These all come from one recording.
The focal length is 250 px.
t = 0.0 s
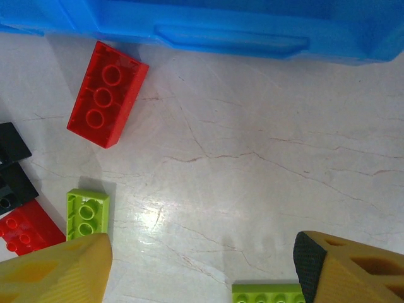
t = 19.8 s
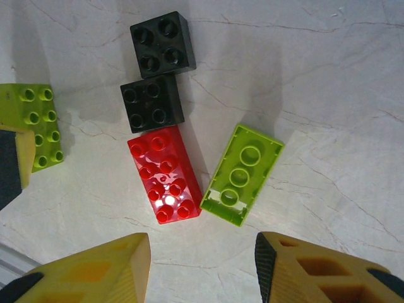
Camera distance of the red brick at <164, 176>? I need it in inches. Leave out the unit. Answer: 6.5
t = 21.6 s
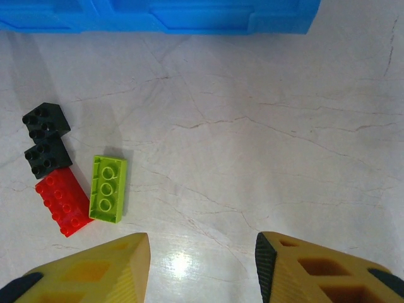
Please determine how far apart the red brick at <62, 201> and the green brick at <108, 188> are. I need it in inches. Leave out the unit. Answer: 1.9
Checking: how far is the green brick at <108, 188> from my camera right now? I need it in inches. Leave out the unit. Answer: 9.8
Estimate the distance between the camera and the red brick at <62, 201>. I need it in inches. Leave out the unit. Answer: 9.7
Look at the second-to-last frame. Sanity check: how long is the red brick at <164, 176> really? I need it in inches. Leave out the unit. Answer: 2.4
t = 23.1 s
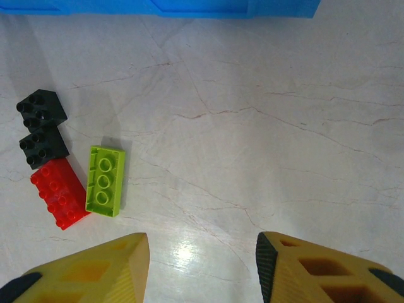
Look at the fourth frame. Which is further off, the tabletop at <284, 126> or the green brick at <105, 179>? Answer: green brick
